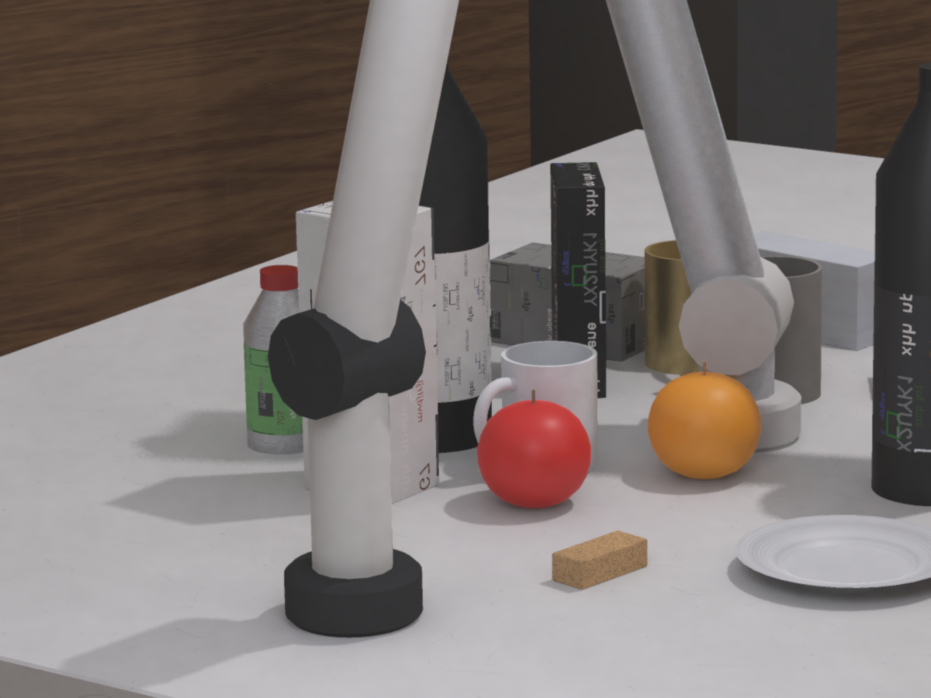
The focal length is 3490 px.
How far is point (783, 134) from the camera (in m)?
4.236
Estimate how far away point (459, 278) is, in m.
2.607
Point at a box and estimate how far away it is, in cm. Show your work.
Pixel: (579, 259)
Endpoints: (552, 280), (605, 279)
Size in pixels = sqrt((605 - 552)^2 + (280 - 279)^2) = 53 px
True size ≈ 4.3 cm
Distance = focal length * true size / size in pixels = 3490 * 4.3 / 53 = 283.2 cm
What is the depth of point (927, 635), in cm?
224.1
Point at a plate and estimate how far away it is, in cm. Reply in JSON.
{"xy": [839, 552], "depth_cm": 238.9}
